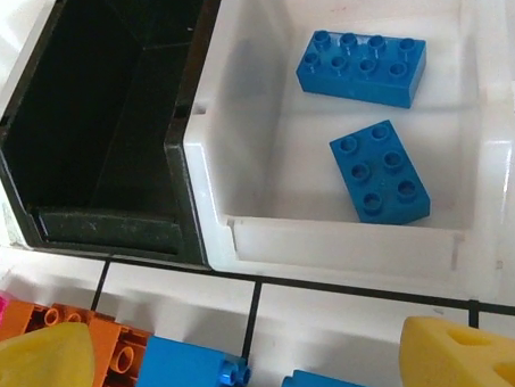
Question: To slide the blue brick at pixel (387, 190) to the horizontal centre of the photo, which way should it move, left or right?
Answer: left

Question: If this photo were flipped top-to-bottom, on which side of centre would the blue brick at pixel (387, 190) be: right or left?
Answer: right

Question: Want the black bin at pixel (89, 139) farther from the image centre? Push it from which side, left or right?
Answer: right

